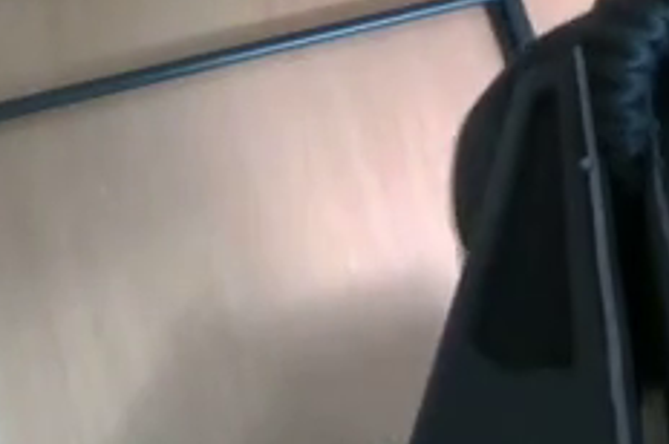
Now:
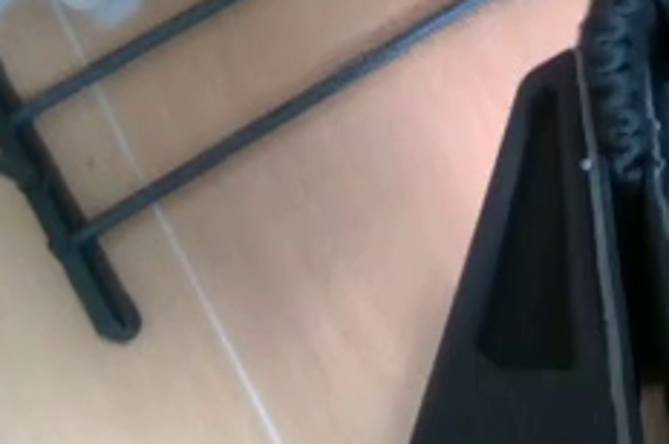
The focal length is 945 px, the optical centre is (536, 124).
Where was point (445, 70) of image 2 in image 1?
[280, 92]
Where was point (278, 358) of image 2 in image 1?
[16, 338]
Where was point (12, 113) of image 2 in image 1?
out of view
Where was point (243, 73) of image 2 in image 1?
[69, 33]
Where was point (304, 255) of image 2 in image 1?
[77, 237]
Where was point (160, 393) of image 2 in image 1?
out of view
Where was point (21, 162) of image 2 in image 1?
out of view
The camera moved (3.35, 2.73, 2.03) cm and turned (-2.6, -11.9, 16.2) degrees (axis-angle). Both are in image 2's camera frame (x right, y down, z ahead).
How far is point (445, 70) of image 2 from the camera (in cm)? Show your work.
Same point in image 1: (280, 92)
Lens distortion: small
Corrected for the turn = (280, 92) rotated by (2.6, 11.9, -16.2) degrees = (475, 95)
Parallax in x = 475 − 445 = 30 px
Pixels from centre = 475 − 536 = -61 px
Depth = (focal length × move right − pixels from centre × move ahead) ÷ parallax = (945 × 3.35 − (-61) × 2.03) ÷ 30 = (3165.75 − (-123.83)) ÷ 30 = 3289.58 ÷ 30 = 109.7 cm
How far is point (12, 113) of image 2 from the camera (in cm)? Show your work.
Same point in image 1: out of view, so can't triangulate
Estimated depth ≈ 107.1 cm
